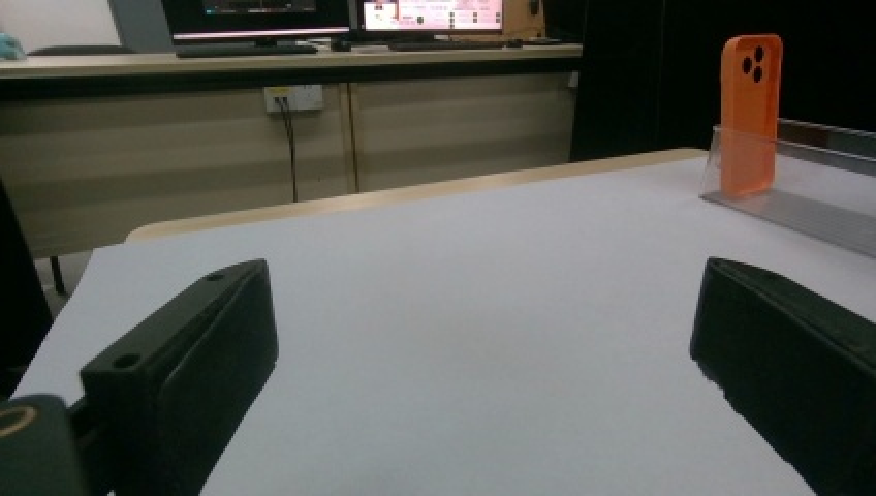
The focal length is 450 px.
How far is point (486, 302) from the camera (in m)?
0.297
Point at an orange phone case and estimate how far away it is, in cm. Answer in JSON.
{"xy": [753, 50], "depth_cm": 42.4}
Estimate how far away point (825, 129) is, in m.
0.426
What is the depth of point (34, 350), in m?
1.046
